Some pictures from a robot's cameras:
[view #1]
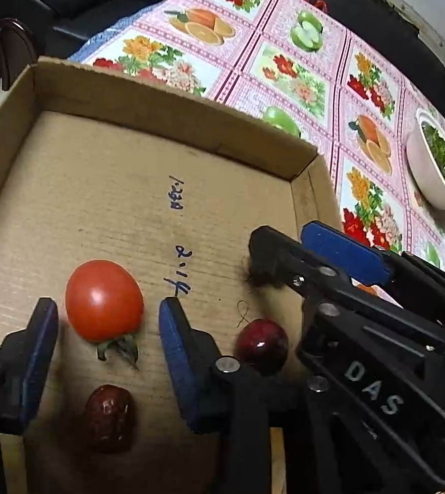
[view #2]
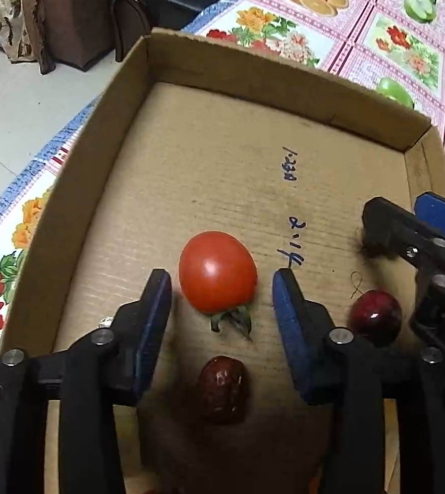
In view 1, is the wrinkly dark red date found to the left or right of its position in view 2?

left

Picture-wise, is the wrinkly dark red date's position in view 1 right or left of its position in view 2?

left

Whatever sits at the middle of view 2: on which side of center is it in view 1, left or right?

left

